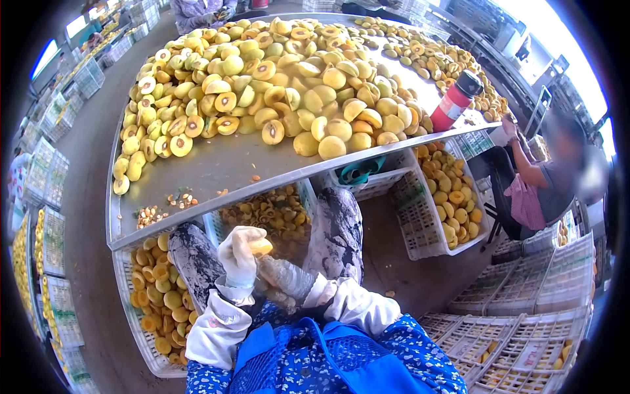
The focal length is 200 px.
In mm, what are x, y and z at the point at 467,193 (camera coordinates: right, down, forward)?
(644, -43, 655)

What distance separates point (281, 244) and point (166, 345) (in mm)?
609

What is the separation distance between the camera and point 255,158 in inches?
19.03

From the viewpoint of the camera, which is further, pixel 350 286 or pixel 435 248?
pixel 435 248

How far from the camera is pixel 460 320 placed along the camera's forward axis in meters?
0.519

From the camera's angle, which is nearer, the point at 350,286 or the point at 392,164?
the point at 350,286

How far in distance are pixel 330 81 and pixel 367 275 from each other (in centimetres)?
72.3

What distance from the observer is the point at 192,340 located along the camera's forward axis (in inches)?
9.90

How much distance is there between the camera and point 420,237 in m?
0.747

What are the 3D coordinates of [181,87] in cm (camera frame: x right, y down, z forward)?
(-40.5, -36.1, 44.5)

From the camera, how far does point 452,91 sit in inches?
16.94

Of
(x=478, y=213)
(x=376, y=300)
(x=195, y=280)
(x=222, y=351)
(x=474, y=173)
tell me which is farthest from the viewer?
(x=474, y=173)

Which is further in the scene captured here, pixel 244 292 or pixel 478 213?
pixel 478 213

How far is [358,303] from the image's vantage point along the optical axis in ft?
1.084

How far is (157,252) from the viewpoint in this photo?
536 millimetres

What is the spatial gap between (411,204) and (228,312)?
0.765 meters

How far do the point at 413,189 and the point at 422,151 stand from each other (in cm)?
19.0

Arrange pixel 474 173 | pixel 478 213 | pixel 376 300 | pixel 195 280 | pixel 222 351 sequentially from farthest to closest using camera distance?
pixel 474 173 > pixel 478 213 > pixel 195 280 > pixel 376 300 > pixel 222 351

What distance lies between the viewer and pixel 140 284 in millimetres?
452

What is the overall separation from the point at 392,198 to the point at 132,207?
1.002 metres

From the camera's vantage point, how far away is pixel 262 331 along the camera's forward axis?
0.262 m

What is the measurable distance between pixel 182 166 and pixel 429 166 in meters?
0.896

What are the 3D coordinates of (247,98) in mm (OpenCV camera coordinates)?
(-172, -278, 461)
